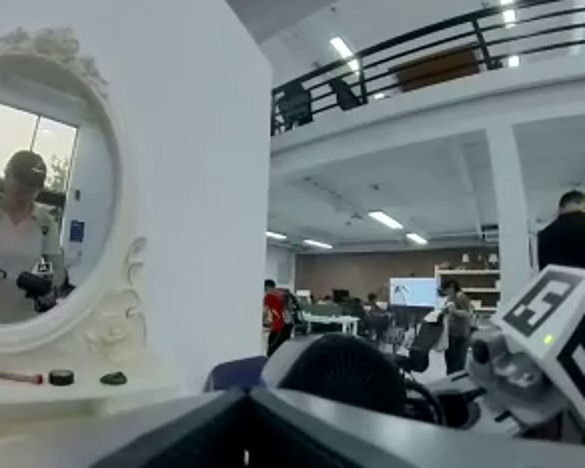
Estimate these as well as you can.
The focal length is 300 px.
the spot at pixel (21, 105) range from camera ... 0.45 metres
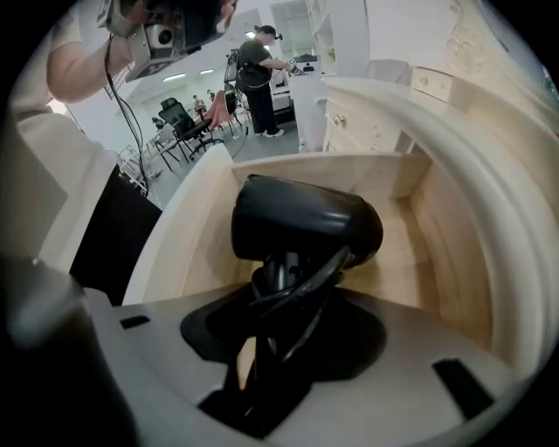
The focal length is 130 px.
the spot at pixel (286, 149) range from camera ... 1.44 metres
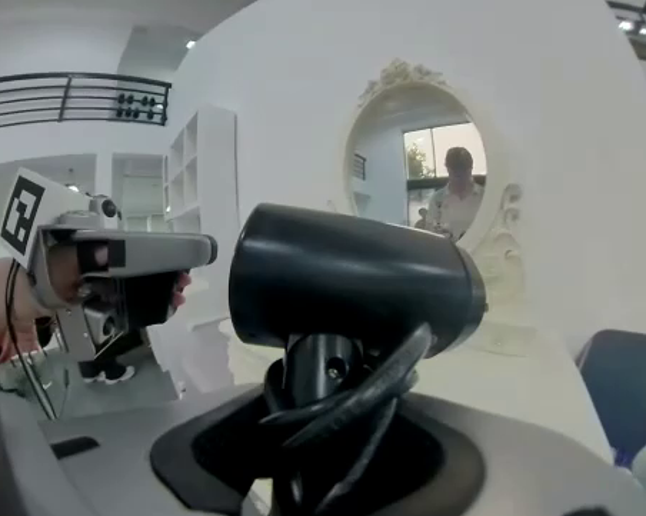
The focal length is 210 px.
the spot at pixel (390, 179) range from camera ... 0.69 metres
